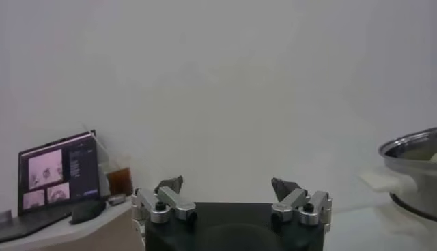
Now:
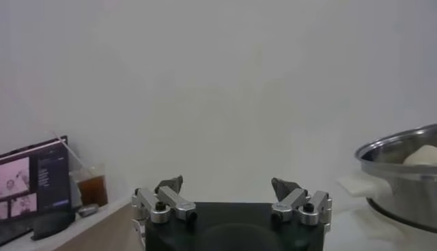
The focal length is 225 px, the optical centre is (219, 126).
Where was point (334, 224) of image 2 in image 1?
[354, 219]
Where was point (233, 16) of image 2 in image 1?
[254, 12]
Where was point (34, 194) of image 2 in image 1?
[67, 183]
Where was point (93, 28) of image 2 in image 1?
[119, 27]
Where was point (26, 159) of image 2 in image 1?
[59, 151]
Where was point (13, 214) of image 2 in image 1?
[49, 201]
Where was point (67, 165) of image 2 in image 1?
[96, 157]
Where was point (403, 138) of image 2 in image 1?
[430, 135]
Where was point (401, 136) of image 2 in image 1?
[428, 132]
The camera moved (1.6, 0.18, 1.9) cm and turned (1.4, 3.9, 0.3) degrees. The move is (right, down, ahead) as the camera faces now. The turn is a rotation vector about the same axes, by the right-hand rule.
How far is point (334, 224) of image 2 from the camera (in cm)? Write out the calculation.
Same point in image 1: (354, 219)
Lens distortion: small
Without the rotation = (354, 219) rotated by (-1.4, -3.9, -0.3) degrees = (336, 221)
Parallax in y = 221 - 224 = -3 px, too small to triangulate
Depth ~ 59.1 cm
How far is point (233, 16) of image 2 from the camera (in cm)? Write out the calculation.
Same point in image 1: (254, 12)
Lens distortion: small
Without the rotation = (254, 12) rotated by (-1.4, -3.9, -0.3) degrees = (238, 20)
Parallax in x = 238 - 233 = 5 px, too small to triangulate
Depth ~ 71.8 cm
